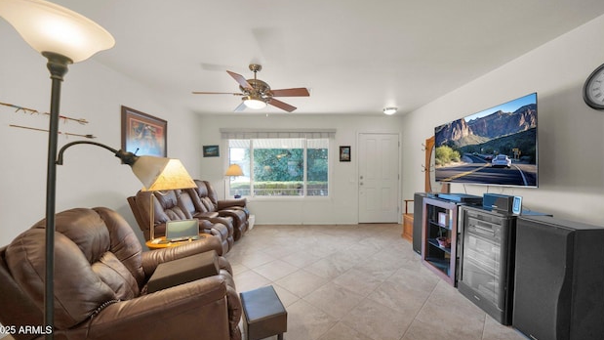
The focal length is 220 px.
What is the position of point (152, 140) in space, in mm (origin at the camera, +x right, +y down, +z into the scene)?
(-2210, -440, 3225)

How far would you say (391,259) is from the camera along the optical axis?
301 centimetres

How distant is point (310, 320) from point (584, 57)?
3.12 meters

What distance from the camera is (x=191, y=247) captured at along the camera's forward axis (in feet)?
6.40

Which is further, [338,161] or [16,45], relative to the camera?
[338,161]

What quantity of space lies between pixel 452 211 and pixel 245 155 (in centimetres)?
394

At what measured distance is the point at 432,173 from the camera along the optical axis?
12.0 ft

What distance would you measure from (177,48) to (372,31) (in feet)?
5.95

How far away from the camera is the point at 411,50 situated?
2103mm

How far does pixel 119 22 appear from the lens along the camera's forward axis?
1732 millimetres

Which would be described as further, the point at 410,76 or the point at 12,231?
the point at 410,76

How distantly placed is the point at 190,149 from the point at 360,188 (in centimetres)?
369

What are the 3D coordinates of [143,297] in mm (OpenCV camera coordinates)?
(-852, 687, 1175)

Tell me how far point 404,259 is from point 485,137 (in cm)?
183

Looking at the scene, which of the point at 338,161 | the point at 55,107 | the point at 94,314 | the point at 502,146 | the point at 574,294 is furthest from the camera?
the point at 338,161

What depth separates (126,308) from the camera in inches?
43.9

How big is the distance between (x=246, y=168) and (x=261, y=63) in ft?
9.54

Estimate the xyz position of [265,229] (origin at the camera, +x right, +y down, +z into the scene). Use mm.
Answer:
(-752, 1235, 4520)

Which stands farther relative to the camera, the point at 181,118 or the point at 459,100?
the point at 181,118

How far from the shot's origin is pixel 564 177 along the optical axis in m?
1.86

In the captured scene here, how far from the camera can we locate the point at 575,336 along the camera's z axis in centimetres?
142

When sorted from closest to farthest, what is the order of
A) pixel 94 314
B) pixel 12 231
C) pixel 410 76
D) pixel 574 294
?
pixel 94 314, pixel 574 294, pixel 12 231, pixel 410 76

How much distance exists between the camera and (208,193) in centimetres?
414
